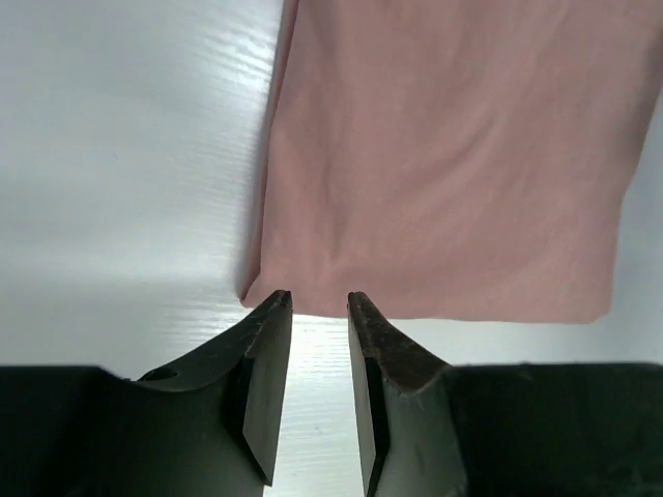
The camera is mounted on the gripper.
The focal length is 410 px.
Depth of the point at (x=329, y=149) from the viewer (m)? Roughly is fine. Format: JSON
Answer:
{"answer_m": 0.19}
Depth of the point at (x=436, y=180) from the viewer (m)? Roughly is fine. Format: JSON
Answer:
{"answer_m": 0.22}
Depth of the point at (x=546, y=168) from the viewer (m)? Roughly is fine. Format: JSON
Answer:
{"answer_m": 0.25}
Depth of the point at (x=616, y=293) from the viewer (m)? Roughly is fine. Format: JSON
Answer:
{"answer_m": 0.32}
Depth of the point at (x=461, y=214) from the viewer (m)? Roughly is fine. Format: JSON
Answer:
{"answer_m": 0.23}
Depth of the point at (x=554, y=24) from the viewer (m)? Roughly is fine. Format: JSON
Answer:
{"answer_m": 0.23}
